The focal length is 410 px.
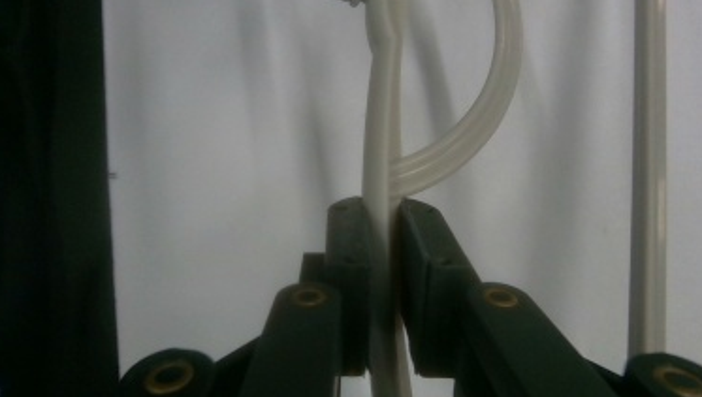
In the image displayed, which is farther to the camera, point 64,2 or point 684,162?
point 64,2

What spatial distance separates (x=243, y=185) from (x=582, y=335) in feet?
0.476

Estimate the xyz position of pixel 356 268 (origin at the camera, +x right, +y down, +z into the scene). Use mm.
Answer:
(1, 13, 74)

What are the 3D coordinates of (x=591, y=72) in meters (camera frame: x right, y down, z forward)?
(0.105, -0.055, 0.180)

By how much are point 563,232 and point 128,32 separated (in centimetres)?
20.6

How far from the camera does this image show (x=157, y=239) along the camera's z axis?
6.40 inches

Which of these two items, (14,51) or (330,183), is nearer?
(330,183)

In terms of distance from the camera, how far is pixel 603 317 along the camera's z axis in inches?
6.22

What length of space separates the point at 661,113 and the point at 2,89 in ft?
1.131

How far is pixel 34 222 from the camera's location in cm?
21.8

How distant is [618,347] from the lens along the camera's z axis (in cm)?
15.4

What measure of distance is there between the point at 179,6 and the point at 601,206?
20.2 cm

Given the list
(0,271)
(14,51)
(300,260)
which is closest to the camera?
(300,260)

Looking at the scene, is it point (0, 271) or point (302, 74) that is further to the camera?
point (0, 271)

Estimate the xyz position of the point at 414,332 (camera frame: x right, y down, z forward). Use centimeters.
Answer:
(1.2, 2.6, 7.8)

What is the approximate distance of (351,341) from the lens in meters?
0.076

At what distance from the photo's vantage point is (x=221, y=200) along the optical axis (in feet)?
0.545

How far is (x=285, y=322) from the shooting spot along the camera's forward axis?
6.3cm

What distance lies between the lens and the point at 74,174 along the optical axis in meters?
0.228

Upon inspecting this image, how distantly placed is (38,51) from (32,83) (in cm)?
2.3

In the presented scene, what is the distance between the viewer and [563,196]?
168 mm

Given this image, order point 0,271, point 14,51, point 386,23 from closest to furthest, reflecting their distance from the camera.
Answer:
point 386,23 < point 0,271 < point 14,51

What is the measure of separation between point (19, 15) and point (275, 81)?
0.203 m
